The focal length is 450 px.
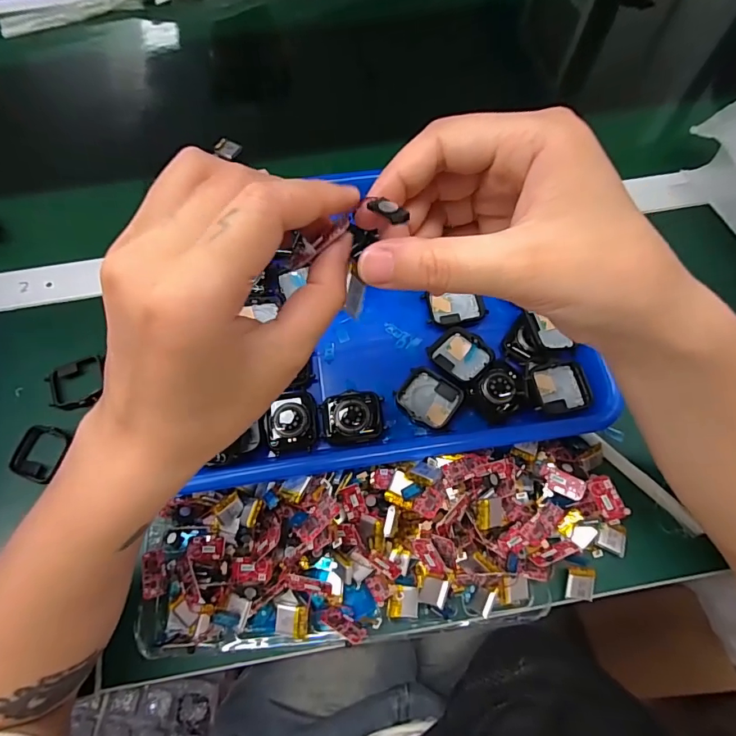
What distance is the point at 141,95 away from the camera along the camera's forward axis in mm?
927

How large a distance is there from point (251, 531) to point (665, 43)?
1931 mm

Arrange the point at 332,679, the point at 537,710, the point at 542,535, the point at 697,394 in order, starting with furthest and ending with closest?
the point at 332,679 > the point at 537,710 > the point at 542,535 > the point at 697,394

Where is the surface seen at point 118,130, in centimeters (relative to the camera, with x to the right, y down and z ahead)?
(-50.1, -47.7, 90.5)

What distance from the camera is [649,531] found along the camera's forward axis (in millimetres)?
310

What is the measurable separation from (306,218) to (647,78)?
6.339 feet

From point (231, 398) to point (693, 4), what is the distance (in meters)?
1.906

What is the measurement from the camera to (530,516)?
30.1cm

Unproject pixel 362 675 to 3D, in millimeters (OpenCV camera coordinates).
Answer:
(-5, 275, 405)

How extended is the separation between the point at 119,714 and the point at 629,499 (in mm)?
841

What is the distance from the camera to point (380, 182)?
0.547 ft

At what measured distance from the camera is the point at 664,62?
4.866 ft

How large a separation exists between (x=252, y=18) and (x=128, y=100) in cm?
29.7

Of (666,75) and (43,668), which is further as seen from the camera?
(666,75)

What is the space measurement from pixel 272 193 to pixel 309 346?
5.8 cm

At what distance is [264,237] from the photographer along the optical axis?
135 mm

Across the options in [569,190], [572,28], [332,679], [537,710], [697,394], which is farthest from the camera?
[572,28]

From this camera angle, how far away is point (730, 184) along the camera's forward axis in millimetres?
370

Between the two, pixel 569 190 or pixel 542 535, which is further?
pixel 542 535

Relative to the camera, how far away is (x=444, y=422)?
1.050 ft

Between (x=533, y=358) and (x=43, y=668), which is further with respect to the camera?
(x=533, y=358)

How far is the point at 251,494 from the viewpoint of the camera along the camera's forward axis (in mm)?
315

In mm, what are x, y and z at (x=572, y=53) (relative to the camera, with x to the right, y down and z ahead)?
(689, -1061, 1524)
